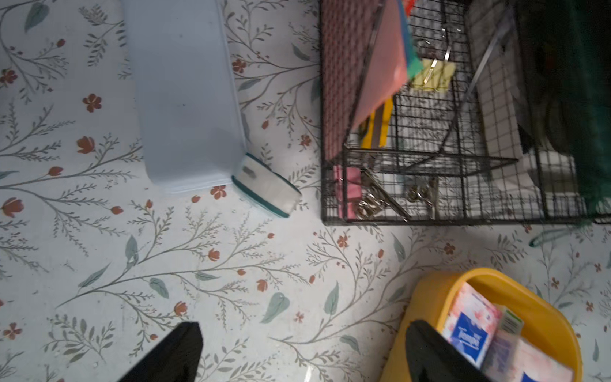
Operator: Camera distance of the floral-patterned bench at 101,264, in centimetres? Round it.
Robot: 22 centimetres from the camera.
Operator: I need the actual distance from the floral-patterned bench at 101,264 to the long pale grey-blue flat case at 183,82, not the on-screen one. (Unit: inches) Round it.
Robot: 7 inches or so.
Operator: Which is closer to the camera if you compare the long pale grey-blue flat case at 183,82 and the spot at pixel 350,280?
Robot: Looks like the long pale grey-blue flat case at 183,82.
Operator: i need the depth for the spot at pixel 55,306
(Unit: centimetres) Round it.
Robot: The camera is 20 centimetres from the spot at pixel 55,306.
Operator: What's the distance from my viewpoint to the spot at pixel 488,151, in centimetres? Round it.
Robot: The camera is 32 centimetres from the spot at pixel 488,151.
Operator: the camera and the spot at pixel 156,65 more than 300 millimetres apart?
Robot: no
